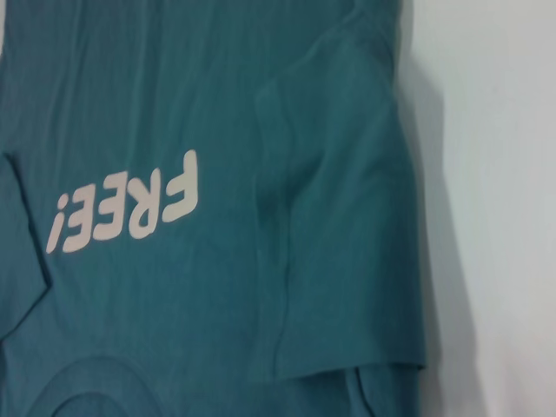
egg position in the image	Egg not visible.
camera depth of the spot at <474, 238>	242 millimeters.
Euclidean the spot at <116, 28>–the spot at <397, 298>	379 millimeters.
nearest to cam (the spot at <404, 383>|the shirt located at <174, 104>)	The spot at <404, 383>.
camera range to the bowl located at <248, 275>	Bowl not found.
